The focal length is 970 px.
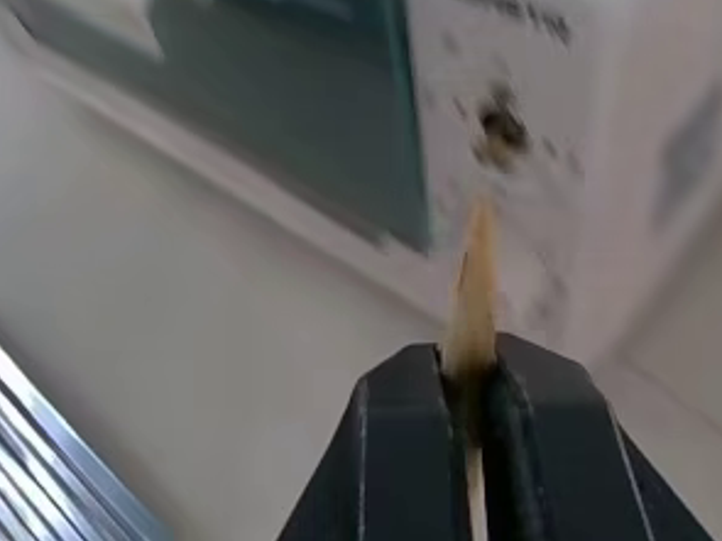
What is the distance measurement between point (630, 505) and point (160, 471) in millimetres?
329

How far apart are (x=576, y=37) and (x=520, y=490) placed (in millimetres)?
156

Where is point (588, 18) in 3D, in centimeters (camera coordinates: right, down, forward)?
(4.8, -5.3, 20.1)

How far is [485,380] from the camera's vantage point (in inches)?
3.49

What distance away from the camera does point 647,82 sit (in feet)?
0.746

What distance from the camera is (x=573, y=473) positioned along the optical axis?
0.069 m

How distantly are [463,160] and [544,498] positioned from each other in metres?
0.206

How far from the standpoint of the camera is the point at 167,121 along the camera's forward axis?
0.417 meters

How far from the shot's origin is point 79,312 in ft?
1.405

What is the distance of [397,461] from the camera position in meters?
0.071

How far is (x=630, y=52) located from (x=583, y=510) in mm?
162

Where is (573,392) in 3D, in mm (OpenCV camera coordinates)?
(18, 10, 79)

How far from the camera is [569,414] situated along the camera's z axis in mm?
76

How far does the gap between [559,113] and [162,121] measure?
236mm

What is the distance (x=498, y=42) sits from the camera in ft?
0.732

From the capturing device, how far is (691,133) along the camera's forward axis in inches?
11.28

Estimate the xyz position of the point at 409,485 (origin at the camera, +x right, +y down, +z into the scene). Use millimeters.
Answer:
(4, 15, 69)
